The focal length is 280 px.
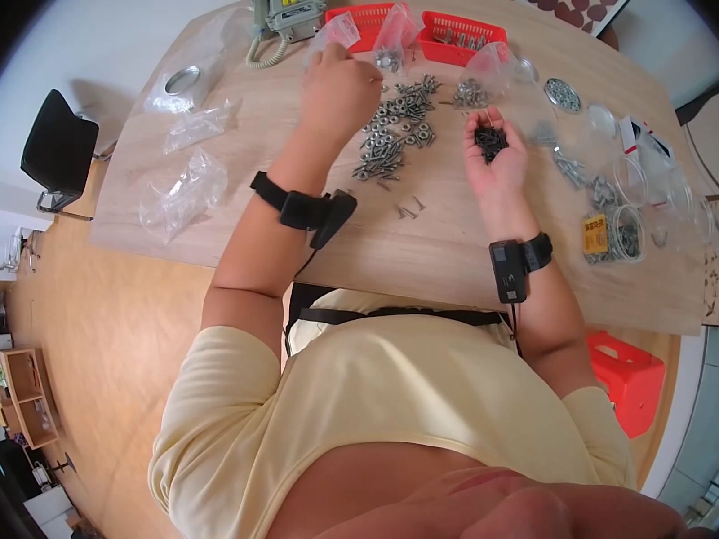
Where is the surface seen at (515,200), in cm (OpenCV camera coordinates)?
(17.4, -8.0, 26.8)

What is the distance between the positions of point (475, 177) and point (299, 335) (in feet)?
1.269

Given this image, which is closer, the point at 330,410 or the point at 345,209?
the point at 330,410

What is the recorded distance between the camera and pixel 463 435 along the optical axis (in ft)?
0.548

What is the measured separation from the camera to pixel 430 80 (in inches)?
14.66

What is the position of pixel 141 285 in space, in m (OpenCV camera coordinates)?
(-1.316, 0.076, 1.271)

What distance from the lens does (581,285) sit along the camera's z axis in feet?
1.102

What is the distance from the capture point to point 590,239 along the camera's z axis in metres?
0.304

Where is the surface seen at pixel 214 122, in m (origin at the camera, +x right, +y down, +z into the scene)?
(-0.256, -0.260, 0.387)

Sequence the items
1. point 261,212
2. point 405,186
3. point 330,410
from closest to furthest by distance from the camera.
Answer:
point 330,410 < point 261,212 < point 405,186

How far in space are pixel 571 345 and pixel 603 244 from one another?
160mm

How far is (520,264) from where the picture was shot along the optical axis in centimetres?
26.0

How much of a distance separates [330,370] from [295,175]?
0.177 m

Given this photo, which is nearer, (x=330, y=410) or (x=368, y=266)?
(x=330, y=410)

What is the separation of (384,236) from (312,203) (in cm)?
12.9

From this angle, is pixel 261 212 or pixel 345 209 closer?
pixel 261 212

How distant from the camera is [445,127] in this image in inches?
14.38

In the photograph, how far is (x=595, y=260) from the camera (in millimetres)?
306

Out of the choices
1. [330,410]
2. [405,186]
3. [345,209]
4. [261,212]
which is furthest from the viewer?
[405,186]

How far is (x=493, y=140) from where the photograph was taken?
0.941 ft

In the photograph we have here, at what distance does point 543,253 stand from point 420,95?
305 millimetres

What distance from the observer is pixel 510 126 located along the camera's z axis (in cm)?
27.4

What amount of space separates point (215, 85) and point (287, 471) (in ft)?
2.151
